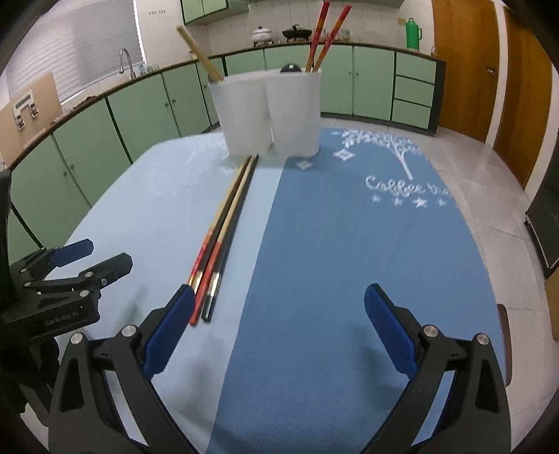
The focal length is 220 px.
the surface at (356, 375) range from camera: 11 cm
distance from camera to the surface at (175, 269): 18 cm
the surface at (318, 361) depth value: 12 cm
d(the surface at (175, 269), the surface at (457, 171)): 171 cm
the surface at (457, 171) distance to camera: 110 cm
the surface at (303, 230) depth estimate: 20 cm
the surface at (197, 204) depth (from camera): 24 cm
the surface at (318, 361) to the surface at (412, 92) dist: 205 cm
